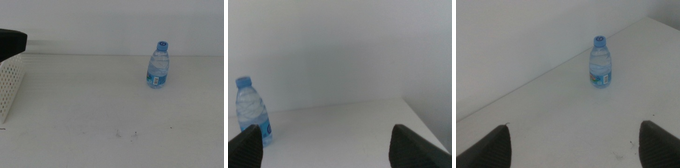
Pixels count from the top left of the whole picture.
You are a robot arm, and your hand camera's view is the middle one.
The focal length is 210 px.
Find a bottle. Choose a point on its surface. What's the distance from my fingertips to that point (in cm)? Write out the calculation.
Where the fingertips would meet: pixel (325, 142), depth ≈ 11.9 cm
Bottle: pixel (252, 112), depth ≈ 46.4 cm
Ahead = object depth - fingertip depth = 46.4 - 11.9 = 34.5 cm
Right of the fingertips ≈ -13.8 cm
Down from the fingertips ≈ 2.8 cm
Total distance = √(ahead² + right² + down²) = √(34.5² + (-13.8)² + 2.8²) = 37.3 cm
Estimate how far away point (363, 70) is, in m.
0.616
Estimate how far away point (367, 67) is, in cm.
61.3
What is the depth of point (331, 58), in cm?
60.7
